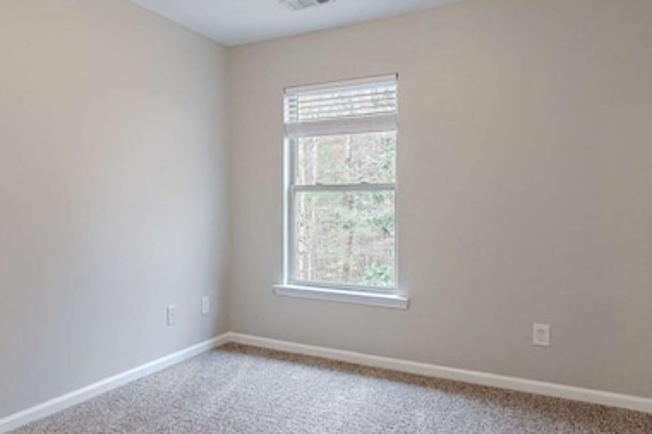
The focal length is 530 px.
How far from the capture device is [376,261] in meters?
3.73

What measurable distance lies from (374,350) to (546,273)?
118cm

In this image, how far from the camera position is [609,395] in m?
3.07

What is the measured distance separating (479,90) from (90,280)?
8.35ft

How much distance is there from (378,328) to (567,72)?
6.19 feet

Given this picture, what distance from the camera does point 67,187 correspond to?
8.84ft

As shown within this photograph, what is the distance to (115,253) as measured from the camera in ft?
9.91

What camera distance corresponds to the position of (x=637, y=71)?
3.01 metres

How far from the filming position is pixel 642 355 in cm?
301

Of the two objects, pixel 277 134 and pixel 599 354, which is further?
pixel 277 134

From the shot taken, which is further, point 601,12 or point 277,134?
point 277,134

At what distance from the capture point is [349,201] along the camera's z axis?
12.6 ft

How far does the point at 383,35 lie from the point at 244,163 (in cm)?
134

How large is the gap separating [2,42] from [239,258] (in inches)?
88.2

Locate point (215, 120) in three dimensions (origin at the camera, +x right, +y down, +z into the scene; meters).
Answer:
(-0.85, -0.72, 3.95)

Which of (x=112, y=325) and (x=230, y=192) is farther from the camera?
(x=230, y=192)

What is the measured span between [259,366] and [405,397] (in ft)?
3.29

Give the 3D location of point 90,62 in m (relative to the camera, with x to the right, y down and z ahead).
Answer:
(-1.32, -0.86, 2.84)

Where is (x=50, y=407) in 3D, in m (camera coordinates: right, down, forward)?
(-1.44, 1.00, 2.57)

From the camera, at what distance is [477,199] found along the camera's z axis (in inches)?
133

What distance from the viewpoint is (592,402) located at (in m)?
3.09
